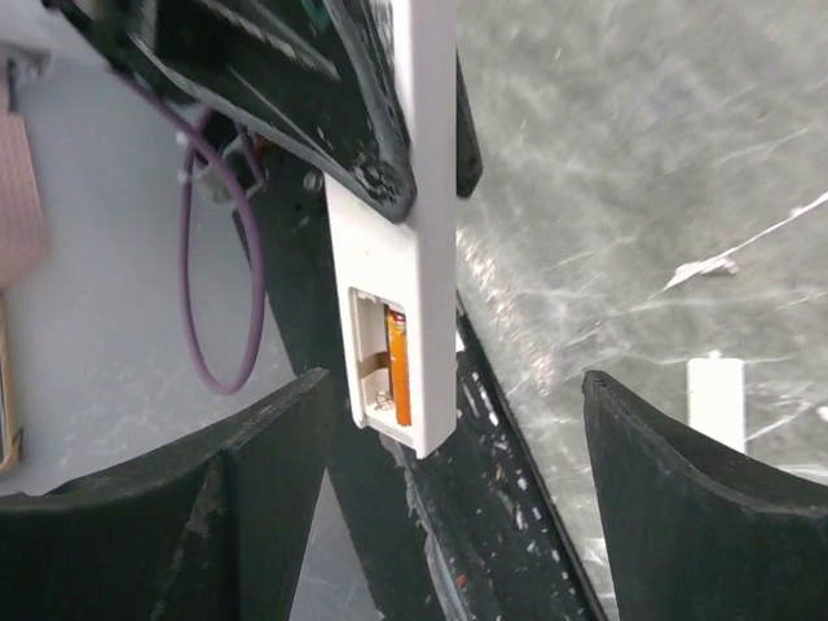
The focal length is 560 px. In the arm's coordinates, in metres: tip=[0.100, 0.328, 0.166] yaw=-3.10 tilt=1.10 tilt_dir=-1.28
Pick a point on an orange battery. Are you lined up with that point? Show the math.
Orange battery: pixel (396, 320)
Where the gripper would land if lowered vertically: (602, 390)
Error right in the picture ≈ -0.027 m
Error up in the picture ≈ 0.019 m
Picture right, in the arm's axes = (cos(yaw), sin(yaw)) = (cos(-3.10), sin(-3.10)) = (-0.999, -0.042)
Picture up, in the arm's axes = (-sin(yaw), cos(yaw)) = (0.042, -0.999)
Move = error right × picture right + error up × picture up = -0.027 × (-0.999, -0.042) + 0.019 × (0.042, -0.999) = (0.028, -0.018) m
New position = tip + move = (0.100, 0.328) + (0.028, -0.018) = (0.128, 0.310) m
Distance to move = √(0.028² + (-0.018)²) = 0.033 m
Lined up (within 0.02 m)? 0.033 ≥ 0.02, so no
